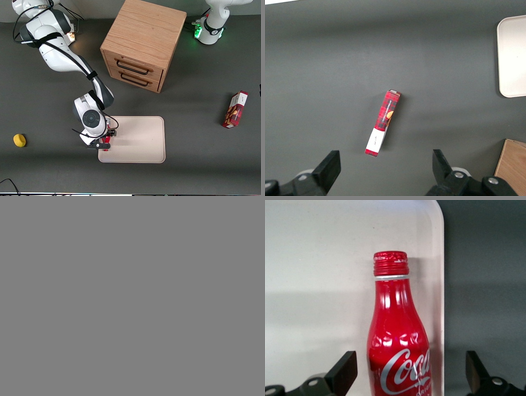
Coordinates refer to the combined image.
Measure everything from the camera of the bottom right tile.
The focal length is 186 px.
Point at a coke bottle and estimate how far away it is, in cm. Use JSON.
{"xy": [397, 338], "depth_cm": 13.7}
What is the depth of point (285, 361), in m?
0.179
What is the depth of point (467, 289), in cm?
18.7
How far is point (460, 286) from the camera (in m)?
0.186
